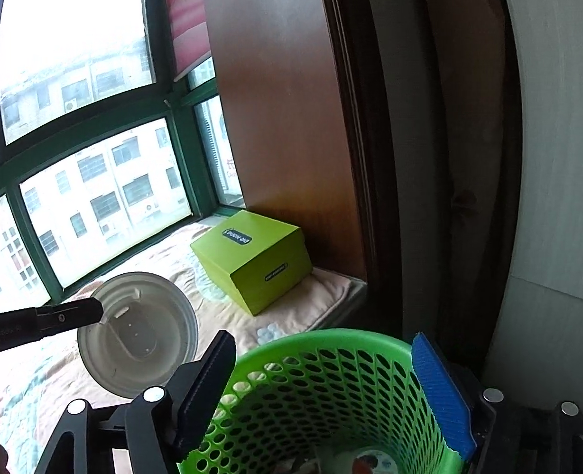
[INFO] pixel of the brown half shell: Brown half shell not visible
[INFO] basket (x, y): (321, 432)
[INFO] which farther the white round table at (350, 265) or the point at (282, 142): Not in view
